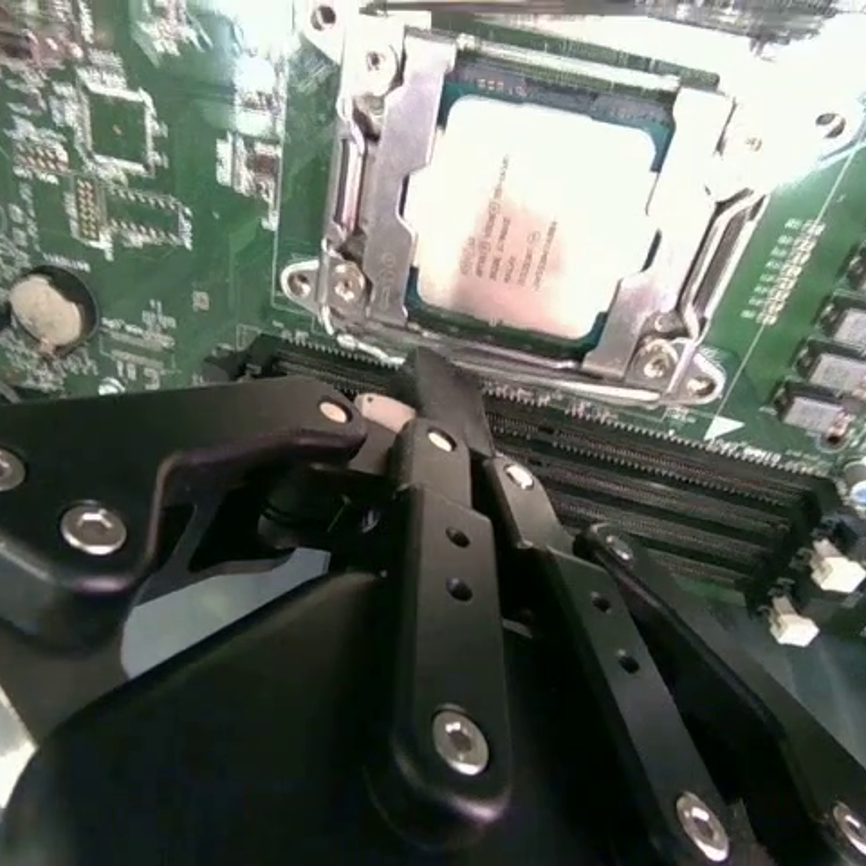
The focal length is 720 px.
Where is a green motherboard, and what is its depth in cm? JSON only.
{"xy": [138, 201], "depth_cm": 16.9}
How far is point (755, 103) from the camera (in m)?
0.125
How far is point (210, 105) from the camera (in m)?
0.152
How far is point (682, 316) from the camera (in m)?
0.148
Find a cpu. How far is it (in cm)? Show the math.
Location: (533, 215)
Endpoints: (410, 186), (647, 247)
Size in pixels = √((647 - 410)² + (247 - 186)²) = 245 px
Physical size ≈ 4.9 cm
Distance = focal length · physical size / size in pixels = 720 · 4.9 / 245 = 14.4 cm
